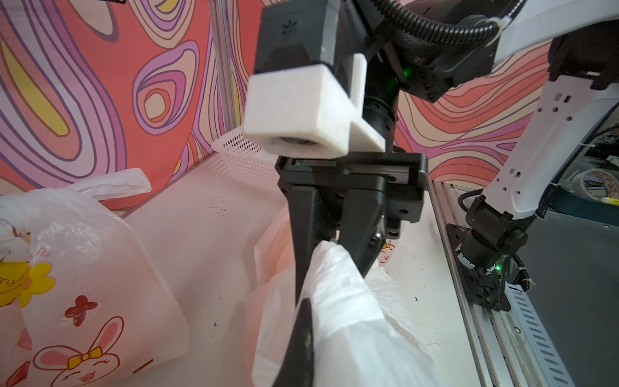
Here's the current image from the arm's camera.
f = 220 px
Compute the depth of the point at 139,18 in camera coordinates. about 47.1 cm
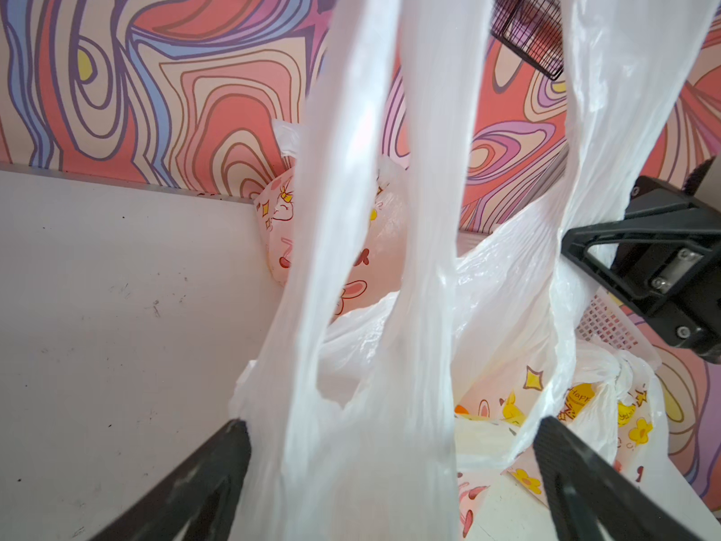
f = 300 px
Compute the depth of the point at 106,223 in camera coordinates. about 41.8 cm
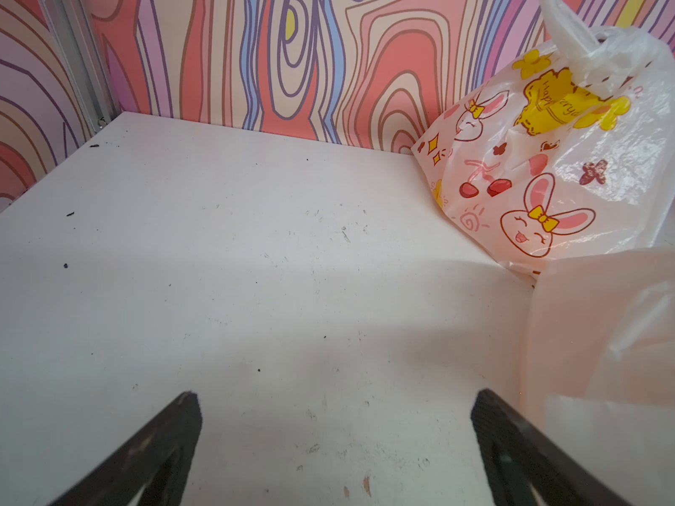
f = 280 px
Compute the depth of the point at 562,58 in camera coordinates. about 26.7 cm
